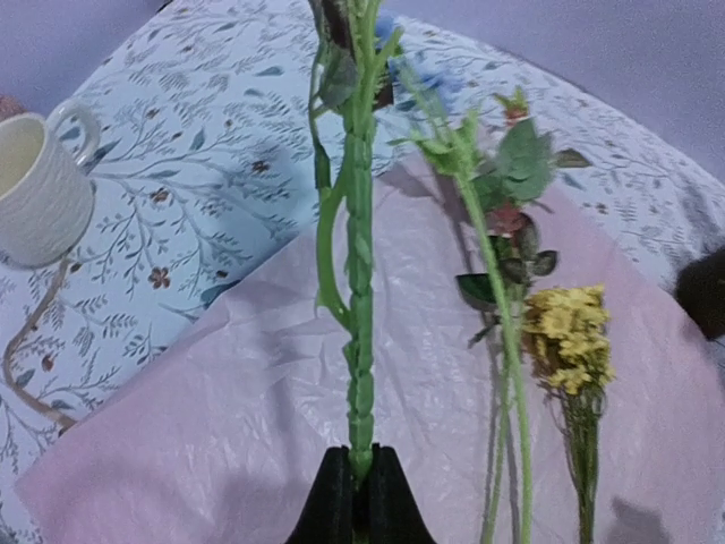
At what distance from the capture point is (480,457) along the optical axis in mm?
242

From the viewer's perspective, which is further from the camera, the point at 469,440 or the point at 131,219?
the point at 131,219

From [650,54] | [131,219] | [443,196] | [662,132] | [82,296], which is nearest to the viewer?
[82,296]

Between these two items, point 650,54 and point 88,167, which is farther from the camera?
point 650,54

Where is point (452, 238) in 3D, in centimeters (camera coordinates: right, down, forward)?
(7.7, -2.4, 31.3)

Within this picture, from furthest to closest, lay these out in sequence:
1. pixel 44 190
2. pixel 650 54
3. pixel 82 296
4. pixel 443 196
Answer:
pixel 650 54 > pixel 443 196 > pixel 82 296 > pixel 44 190

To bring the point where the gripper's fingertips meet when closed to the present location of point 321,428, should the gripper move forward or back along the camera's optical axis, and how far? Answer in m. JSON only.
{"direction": "forward", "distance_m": 0.143}

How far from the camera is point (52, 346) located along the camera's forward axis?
0.224 metres

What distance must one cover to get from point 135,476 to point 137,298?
0.418 ft

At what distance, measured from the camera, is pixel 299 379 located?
24.9 cm

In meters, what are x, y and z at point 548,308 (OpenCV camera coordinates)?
(0.133, 0.029, 0.247)

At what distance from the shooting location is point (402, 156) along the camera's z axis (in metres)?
0.344

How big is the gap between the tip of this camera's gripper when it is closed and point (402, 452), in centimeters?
16.3

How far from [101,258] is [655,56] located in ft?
2.247

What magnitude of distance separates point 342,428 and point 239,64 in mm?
373

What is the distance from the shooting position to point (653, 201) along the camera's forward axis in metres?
0.393

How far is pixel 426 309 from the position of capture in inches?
11.14

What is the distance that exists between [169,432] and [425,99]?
382 mm

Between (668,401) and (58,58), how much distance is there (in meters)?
0.788

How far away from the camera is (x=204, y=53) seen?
0.371 m

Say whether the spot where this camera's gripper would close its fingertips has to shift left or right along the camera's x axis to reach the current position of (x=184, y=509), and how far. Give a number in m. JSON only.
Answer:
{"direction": "left", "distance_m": 0.113}

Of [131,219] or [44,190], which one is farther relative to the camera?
[131,219]

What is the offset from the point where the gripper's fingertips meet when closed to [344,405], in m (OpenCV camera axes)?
(-0.010, 0.040, 0.151)

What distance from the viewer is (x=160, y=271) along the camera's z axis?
10.40 inches

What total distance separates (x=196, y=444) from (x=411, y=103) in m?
0.365

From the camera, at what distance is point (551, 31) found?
411 millimetres

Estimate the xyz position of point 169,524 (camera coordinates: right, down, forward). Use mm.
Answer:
(-123, 167, 192)
